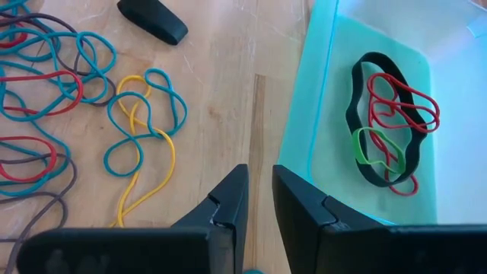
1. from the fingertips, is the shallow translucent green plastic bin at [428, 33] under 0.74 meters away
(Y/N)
Y
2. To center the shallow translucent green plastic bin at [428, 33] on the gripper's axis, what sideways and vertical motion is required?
right 0.210 meters and up 0.067 meters
